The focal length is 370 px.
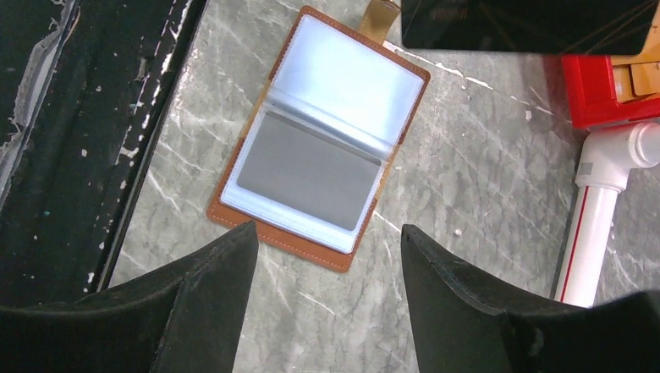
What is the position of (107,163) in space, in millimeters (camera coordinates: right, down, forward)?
(-141, -14, 236)

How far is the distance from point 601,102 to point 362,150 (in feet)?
0.571

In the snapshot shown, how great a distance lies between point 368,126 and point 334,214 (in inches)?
2.60

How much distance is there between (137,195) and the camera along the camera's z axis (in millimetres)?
240

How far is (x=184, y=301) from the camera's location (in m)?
0.083

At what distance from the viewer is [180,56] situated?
0.800ft

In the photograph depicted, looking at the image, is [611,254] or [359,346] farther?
[611,254]

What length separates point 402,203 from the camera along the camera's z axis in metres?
0.271

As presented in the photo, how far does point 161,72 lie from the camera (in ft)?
0.793

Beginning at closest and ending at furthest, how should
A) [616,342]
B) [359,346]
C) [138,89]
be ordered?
1. [616,342]
2. [138,89]
3. [359,346]

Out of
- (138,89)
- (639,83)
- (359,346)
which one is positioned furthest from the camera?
(639,83)

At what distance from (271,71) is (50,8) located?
136mm

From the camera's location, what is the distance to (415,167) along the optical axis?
10.74 inches

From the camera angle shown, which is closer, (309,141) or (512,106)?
(309,141)

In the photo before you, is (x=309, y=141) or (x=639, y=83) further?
(x=639, y=83)

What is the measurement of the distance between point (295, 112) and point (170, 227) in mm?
112

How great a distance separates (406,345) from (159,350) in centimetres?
23.6

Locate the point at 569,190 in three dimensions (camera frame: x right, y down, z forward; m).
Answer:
(0.198, 0.004, 0.296)

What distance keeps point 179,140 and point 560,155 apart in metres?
0.293

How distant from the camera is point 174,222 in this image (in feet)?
0.799

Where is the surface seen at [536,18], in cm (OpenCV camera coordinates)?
(7.1, -5.8, 12.4)

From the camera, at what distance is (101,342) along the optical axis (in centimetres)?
5.5

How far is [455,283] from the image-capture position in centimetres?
8.4
